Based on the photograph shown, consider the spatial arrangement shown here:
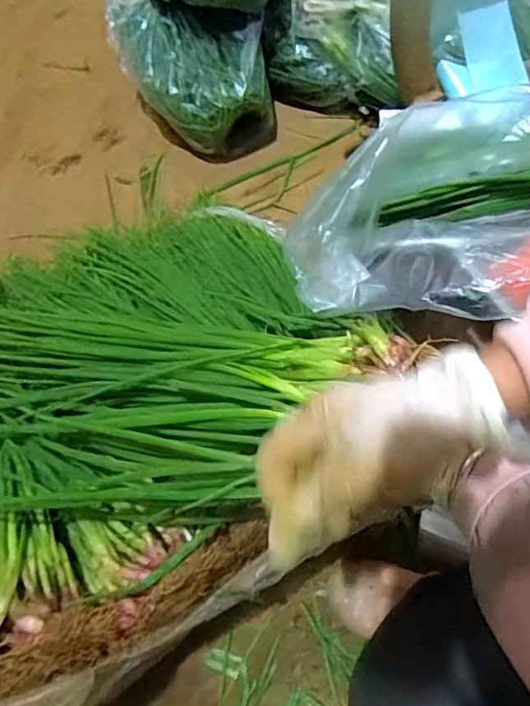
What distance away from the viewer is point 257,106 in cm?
94.1

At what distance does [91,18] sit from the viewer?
132.7 centimetres

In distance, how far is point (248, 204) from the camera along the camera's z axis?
3.156 feet

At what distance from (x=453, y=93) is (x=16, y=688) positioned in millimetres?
783

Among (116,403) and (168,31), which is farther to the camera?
(168,31)

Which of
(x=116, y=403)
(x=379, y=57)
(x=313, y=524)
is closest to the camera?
(x=313, y=524)

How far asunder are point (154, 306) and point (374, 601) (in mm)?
423

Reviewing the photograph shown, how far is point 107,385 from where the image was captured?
50.3cm

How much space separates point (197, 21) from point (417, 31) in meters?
0.42

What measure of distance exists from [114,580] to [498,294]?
43.8 centimetres

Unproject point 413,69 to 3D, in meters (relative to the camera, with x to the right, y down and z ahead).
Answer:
(0.214, -0.398, 0.737)

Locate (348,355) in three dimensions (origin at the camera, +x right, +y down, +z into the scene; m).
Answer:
(0.071, 0.003, 0.432)

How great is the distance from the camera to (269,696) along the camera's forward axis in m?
0.66

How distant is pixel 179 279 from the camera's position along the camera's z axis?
686mm

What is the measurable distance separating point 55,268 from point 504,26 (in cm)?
62.3

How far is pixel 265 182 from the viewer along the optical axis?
97.5cm

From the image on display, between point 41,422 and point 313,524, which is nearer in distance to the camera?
point 313,524

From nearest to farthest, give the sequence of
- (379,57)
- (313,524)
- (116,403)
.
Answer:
1. (313,524)
2. (116,403)
3. (379,57)

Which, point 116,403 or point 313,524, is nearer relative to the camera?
point 313,524

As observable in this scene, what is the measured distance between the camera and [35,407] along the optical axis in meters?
0.51

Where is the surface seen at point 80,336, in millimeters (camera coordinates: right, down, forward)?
(-167, -16, 572)

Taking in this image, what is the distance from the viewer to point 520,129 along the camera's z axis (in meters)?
0.46

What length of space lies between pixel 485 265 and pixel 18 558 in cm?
48.7
